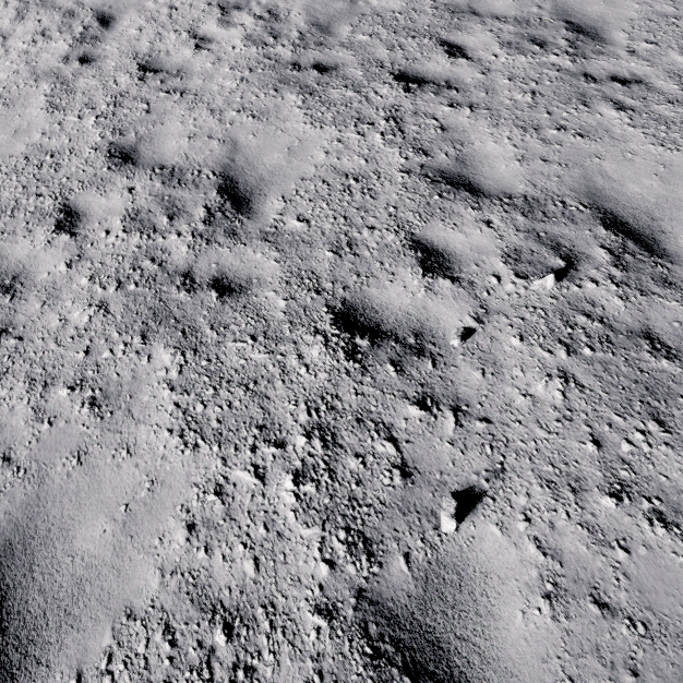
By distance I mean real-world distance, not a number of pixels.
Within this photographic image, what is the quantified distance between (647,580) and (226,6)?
31.1ft

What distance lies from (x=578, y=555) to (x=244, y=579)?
204cm

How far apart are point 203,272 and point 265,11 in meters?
5.81

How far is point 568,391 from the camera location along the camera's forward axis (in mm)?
2645

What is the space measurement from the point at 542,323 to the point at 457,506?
169 cm

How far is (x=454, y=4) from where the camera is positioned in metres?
5.85

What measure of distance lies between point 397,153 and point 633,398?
345 cm

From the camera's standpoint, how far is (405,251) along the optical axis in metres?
3.45

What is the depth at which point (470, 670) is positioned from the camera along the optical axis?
189 centimetres

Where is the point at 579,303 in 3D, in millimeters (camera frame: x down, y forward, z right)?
(-326, 3038, 2065)

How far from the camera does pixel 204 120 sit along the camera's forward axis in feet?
15.6

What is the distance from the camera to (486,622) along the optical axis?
1.99m

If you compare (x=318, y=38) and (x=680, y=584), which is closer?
(x=680, y=584)

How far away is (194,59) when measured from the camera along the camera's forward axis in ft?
18.4

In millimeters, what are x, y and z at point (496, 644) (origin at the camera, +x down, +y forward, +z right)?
(1672, 1939, 858)

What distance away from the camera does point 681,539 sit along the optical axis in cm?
214

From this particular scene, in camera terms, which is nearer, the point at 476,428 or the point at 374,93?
the point at 476,428

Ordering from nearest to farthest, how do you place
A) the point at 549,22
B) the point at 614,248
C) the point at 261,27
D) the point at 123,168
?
the point at 614,248, the point at 123,168, the point at 549,22, the point at 261,27

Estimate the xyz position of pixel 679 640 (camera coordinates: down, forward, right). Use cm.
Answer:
(162, 191, 183)

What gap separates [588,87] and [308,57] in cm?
402

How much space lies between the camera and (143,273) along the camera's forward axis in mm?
3512

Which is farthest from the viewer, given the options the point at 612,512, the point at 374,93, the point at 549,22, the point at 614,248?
the point at 549,22

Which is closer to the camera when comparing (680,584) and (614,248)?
(680,584)
